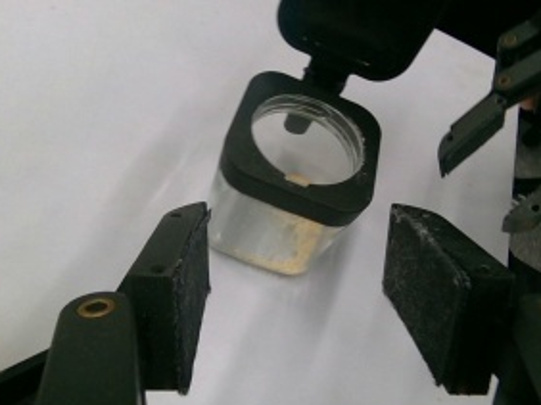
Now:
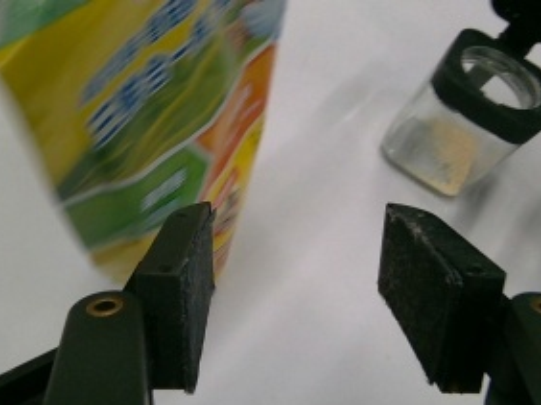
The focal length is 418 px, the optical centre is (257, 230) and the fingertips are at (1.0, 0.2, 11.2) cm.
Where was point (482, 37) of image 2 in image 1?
[284, 79]
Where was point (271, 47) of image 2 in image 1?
out of view
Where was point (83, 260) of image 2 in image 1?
out of view
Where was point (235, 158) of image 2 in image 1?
out of view
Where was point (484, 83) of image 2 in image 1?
[304, 131]
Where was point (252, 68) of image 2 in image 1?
out of view
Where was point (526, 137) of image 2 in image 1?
[351, 217]
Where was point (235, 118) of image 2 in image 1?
out of view
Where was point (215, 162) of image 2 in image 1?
out of view
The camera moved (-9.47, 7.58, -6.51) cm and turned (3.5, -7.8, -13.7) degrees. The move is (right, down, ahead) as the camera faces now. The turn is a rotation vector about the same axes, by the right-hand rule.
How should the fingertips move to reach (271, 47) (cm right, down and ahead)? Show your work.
In image 1: out of view, so can't triangulate
Estimated depth ≈ 14.9 cm
Right of the camera = (x - centre x) * depth / focal length = (271 - 257) * 14.9 / 418 = 0.5 cm
Down from the camera = (y - centre y) * depth / focal length = (47 - 230) * 14.9 / 418 = -6.5 cm
From the fingertips = (right, down, depth) - fingertips = (0.5, -6.5, 14.9) - (1.0, 0.2, 11.2) = (-0.5, -6.7, 3.7) cm
Would closing now pinch that exact spot? no
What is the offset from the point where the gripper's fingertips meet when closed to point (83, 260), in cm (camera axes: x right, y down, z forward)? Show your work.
In image 1: out of view, so can't triangulate
Estimated depth ≈ 22.1 cm
Right of the camera = (x - centre x) * depth / focal length = (83 - 257) * 22.1 / 418 = -9.2 cm
Down from the camera = (y - centre y) * depth / focal length = (260 - 230) * 22.1 / 418 = 1.6 cm
From the fingertips = (right, down, depth) - fingertips = (-9.2, 1.6, 22.1) - (1.0, 0.2, 11.2) = (-10.2, 1.4, 10.9) cm
Would closing now pinch that exact spot? no
